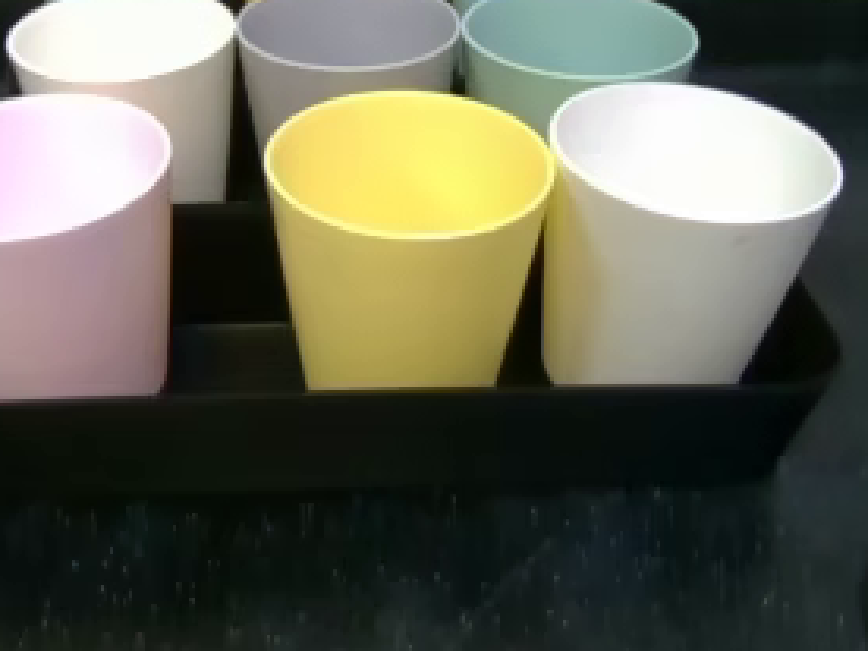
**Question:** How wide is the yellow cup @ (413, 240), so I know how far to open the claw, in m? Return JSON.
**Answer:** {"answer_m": 0.066}

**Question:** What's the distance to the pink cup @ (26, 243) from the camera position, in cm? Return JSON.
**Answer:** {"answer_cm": 24.3}

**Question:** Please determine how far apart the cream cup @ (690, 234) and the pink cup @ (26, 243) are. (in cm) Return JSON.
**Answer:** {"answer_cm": 16.0}

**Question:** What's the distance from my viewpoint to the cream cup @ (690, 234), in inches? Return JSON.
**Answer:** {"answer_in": 9.7}

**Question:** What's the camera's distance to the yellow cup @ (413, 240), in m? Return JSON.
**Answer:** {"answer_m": 0.240}

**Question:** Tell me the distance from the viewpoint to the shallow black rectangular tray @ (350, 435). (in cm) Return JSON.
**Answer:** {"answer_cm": 27.4}

